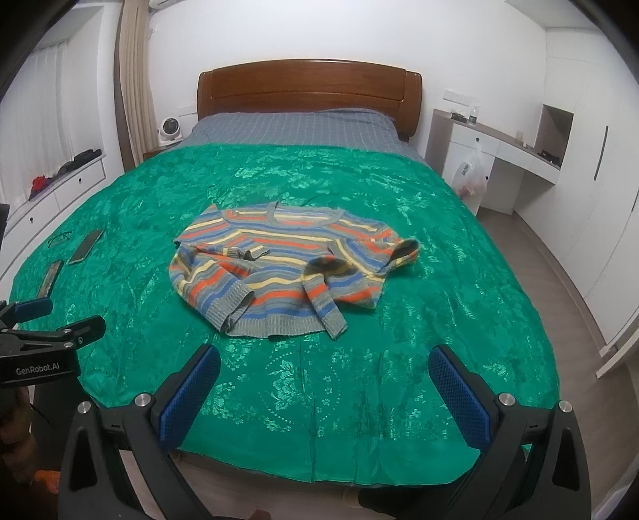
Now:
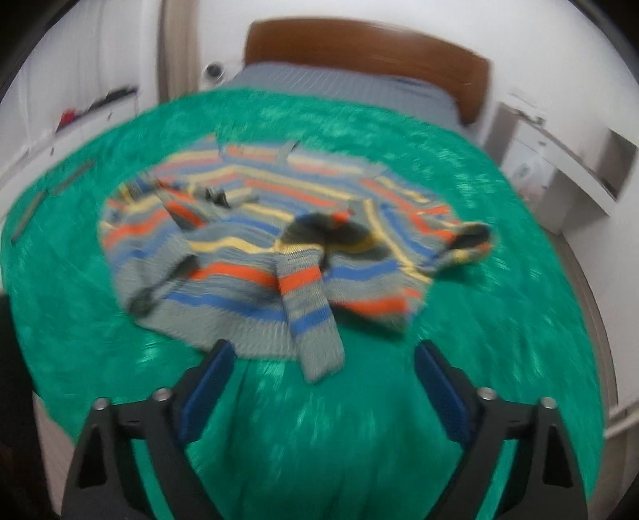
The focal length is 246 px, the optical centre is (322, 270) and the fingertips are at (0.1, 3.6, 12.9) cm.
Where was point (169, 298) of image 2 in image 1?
[242, 317]
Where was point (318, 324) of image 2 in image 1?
[331, 310]
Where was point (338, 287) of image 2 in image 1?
[335, 291]
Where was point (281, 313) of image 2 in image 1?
[310, 310]
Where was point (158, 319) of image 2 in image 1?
[241, 330]
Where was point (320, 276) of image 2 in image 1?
[326, 288]
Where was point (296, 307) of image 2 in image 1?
[319, 304]
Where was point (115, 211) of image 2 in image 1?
[183, 272]
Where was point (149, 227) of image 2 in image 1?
[216, 279]
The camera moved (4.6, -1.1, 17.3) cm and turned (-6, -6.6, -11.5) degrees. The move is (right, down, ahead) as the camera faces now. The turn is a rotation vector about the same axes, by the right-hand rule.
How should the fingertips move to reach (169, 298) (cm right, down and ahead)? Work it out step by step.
Same point in image 1: (242, 317)
Lens distortion: too large to triangulate
Depth by eye ~ 17.4 cm
Right of the camera ~ -12.6 cm
Down from the camera ~ 2.3 cm
Offset = (right, down, depth) - fingertips = (-12.6, 2.3, 17.4) - (0.1, 3.6, 12.9) = (-12.7, -1.3, 4.5) cm
Would closing now pinch that exact spot? no
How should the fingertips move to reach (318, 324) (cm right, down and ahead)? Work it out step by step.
Same point in image 1: (331, 310)
Lens distortion: small
Without the rotation = (331, 310) rotated by (6, 6.6, 11.5) degrees = (354, 288)
Disparity in x = 354 - 318 = 36 px
Pixels from centre = 354 - 322 = 32 px
Depth = (focal length * move right - pixels from centre * move ahead) / disparity = (246 * 4.6 - 32 * 17.3) / 36 = (1131.6 - 553.6) / 36 = 578 / 36 = 16.1 cm
Right of the camera = (x - centre x) * depth / focal length = (318 - 322) * 16.1 / 246 = -0.3 cm
Down from the camera = (y - centre y) * depth / focal length = (324 - 270) * 16.1 / 246 = 3.5 cm
Offset = (right, down, depth) - fingertips = (-0.3, 3.5, 16.1) - (0.1, 3.6, 12.9) = (-0.4, -0.1, 3.2) cm
Would closing now pinch that exact spot? no
